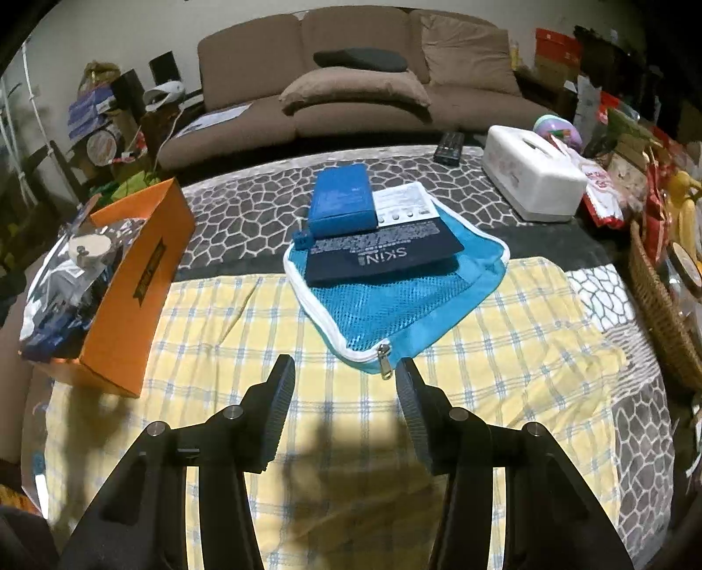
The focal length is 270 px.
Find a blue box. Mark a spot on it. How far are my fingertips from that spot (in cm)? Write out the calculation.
Where the fingertips would meet: at (346, 366), depth: about 12.9 cm
Blue box: at (342, 208), depth: about 29.4 cm
Forward = object depth - fingertip depth = 29.4 - 12.9 = 16.5 cm
Right of the fingertips: about -0.4 cm
Down from the fingertips: about -13.0 cm
Distance = sqrt(forward^2 + right^2 + down^2) = sqrt(16.5^2 + (-0.4)^2 + (-13.0)^2) = 21.0 cm
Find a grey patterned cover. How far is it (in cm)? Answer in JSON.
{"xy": [247, 212], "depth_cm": 39.2}
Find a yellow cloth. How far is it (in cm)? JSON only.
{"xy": [347, 495], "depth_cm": 15.9}
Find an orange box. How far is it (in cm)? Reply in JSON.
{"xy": [120, 345], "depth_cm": 20.4}
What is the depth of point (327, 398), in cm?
21.1
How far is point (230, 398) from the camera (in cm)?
21.5
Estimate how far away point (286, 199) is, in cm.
40.0
